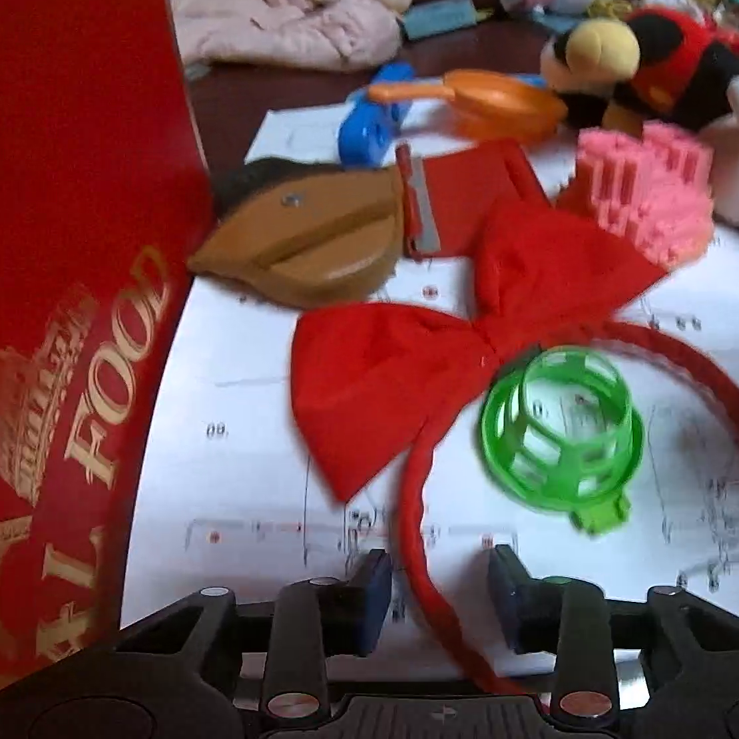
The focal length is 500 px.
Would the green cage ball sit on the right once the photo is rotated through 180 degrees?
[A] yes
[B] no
[B]
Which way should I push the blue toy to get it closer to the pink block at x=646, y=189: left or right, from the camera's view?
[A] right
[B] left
[A]
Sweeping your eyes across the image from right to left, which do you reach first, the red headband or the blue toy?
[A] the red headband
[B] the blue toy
[A]
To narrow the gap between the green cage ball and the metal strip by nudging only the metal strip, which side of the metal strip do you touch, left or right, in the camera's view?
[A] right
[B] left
[B]
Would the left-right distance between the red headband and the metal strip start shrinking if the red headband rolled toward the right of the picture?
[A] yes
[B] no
[B]
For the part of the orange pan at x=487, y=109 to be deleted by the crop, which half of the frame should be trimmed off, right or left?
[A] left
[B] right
[B]
